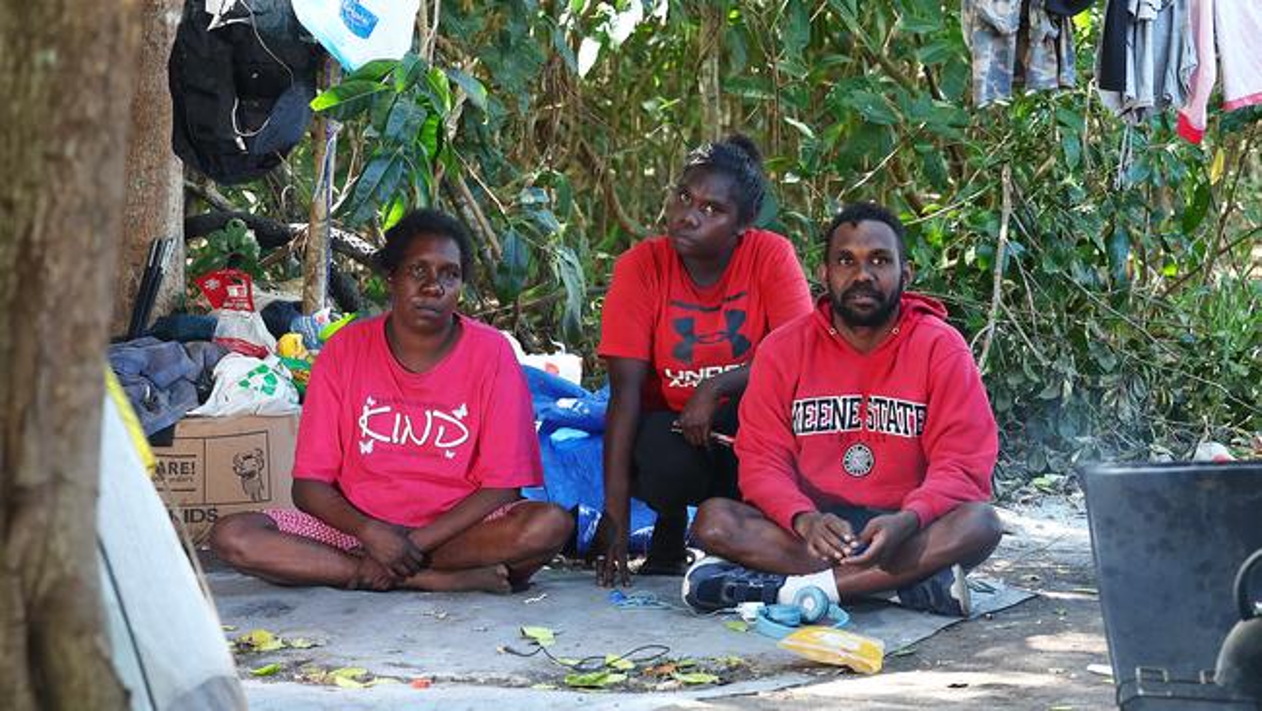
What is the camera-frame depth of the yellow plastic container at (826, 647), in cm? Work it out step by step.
Edge pixels: (783, 638), (883, 663)
Actual size across the view ~ 23.8 cm
Apparent size = sqrt((883 - 783)**2 + (663 - 638)**2) = 103 px
Focal length ~ 3850 px
Depth = focal length * actual size / apparent size = 3850 * 23.8 / 103 = 889.6 cm
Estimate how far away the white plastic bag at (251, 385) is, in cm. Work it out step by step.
Edge pixels: (190, 412), (299, 409)
Actual size across the view ~ 32.9 cm
Apparent size = sqrt((299 - 190)**2 + (412 - 409)**2) = 109 px
Depth = focal length * actual size / apparent size = 3850 * 32.9 / 109 = 1162.1 cm
